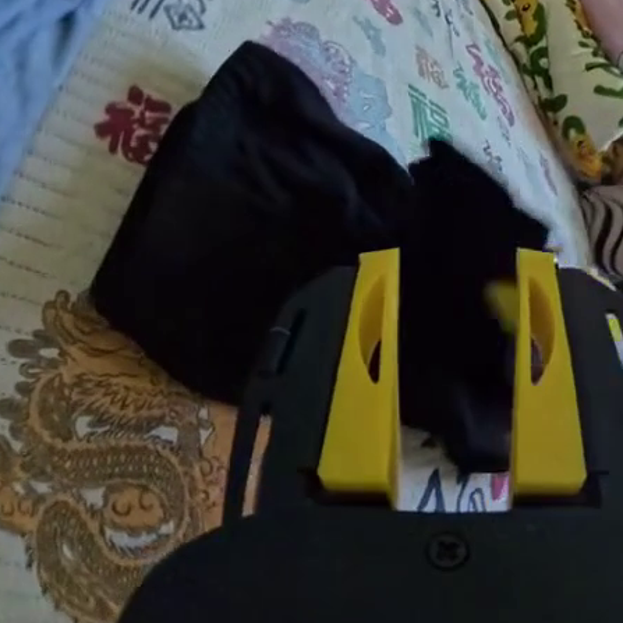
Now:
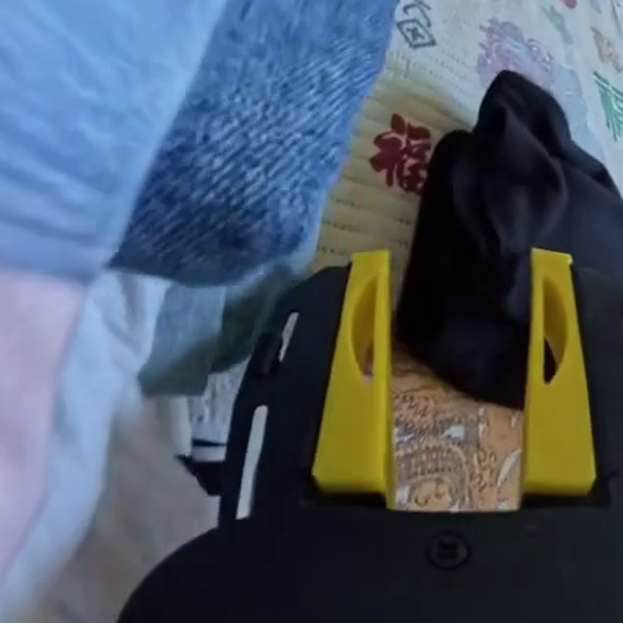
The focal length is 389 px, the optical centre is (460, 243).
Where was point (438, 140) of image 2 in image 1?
[175, 113]
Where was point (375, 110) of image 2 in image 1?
[107, 78]
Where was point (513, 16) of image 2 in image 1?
[314, 18]
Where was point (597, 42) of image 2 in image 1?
[419, 59]
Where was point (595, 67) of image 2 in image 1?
[411, 80]
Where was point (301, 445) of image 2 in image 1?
on the gripper
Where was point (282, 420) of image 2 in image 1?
on the gripper
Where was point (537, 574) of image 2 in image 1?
on the gripper
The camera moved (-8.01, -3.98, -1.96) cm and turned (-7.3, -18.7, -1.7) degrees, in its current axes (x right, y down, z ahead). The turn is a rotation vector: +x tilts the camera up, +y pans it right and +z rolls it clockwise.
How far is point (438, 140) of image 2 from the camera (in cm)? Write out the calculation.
Match in image 1: (175, 113)
Lens distortion: too large to triangulate
Estimated depth ≈ 23.2 cm
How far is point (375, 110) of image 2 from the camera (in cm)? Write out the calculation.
Match in image 1: (107, 78)
Lens distortion: too large to triangulate
Estimated depth ≈ 20.8 cm
